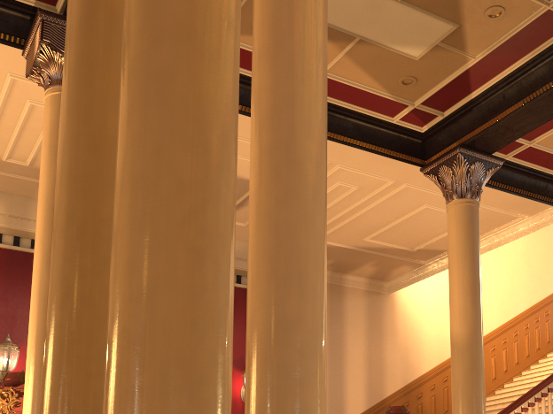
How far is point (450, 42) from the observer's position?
7412 mm

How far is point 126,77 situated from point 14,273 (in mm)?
9127

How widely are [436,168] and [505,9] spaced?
86.0 inches

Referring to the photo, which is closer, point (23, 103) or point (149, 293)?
point (149, 293)

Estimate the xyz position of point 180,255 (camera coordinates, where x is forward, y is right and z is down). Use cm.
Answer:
(211, -26, 13)

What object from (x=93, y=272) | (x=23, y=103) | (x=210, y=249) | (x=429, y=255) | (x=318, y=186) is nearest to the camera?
(x=210, y=249)

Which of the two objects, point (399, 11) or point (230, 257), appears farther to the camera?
point (399, 11)

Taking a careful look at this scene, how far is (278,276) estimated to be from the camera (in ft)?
10.7

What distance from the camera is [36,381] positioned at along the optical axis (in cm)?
573

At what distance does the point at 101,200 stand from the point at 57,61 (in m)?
4.01

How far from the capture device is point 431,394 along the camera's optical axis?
13.8m

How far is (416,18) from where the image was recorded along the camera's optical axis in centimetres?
712

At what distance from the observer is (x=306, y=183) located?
11.3ft

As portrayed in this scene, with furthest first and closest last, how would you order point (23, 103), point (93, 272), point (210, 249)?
point (23, 103) > point (93, 272) > point (210, 249)

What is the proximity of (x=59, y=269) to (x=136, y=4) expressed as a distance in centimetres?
99

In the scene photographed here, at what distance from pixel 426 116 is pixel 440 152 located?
0.46 metres

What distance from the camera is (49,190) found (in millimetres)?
6334

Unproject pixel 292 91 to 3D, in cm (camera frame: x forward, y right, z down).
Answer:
(360, 7, -49)

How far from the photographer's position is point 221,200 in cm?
225

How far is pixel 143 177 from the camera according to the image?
221cm

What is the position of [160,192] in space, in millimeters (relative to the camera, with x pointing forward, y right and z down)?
(2176, -313, -33)

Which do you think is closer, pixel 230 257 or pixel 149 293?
pixel 149 293

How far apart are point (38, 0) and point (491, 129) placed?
173 inches
